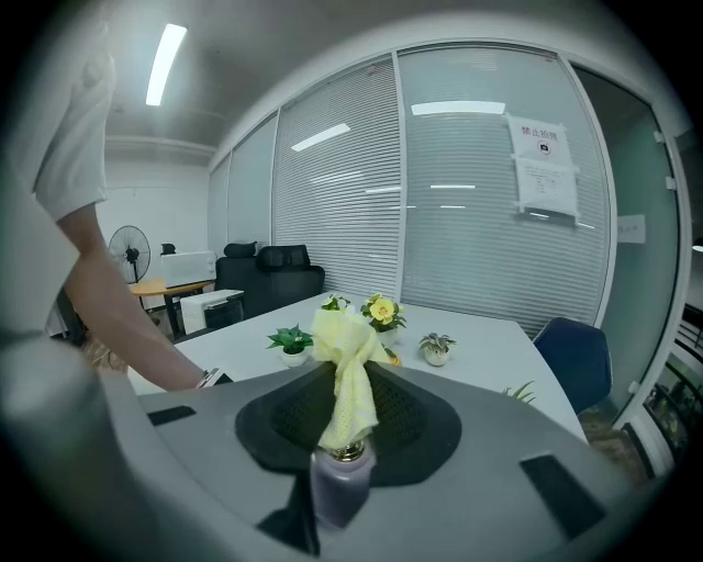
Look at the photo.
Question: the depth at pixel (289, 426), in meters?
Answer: I'd say 0.056 meters.

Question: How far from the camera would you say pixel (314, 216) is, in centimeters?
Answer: 107.0 centimeters from the camera.

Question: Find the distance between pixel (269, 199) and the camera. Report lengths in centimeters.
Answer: Maybe 126.9 centimeters.

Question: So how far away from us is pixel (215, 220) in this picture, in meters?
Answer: It's 2.055 meters away.

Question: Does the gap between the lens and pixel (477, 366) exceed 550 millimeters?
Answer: No

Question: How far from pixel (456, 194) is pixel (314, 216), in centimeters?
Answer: About 84.6 centimeters apart.

